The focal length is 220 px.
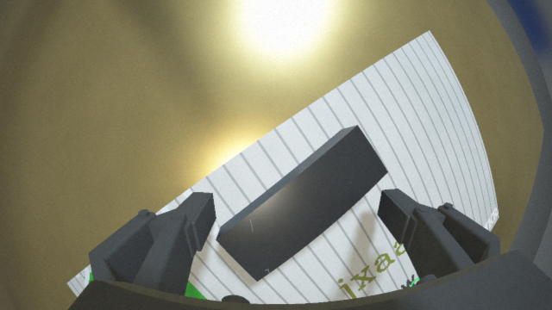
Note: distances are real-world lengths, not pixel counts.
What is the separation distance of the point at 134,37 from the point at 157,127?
61 mm

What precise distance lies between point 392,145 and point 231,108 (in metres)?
0.094

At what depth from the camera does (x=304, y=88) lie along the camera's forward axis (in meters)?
0.112

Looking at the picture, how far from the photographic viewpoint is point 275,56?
0.110m

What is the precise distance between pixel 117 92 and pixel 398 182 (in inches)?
6.84

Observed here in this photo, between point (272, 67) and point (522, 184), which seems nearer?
point (272, 67)

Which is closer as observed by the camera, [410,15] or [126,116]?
[126,116]

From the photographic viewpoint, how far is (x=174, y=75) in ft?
0.339

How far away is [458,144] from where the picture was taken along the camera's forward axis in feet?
0.413

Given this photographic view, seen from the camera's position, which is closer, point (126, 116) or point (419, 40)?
point (126, 116)

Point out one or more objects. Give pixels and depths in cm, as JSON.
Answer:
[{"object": "block", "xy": [303, 203], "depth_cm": 9.2}]

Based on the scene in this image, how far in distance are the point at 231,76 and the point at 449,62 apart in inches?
6.62

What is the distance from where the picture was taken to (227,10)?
10.6cm

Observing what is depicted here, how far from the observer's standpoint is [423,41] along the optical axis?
12.2cm

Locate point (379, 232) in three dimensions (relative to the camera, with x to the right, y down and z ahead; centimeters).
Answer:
(6.2, 4.7, 11.7)

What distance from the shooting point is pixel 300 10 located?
4.39 inches

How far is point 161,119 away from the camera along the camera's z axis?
103mm

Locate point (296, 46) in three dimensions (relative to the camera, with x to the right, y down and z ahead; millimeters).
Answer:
(11, -60, 111)
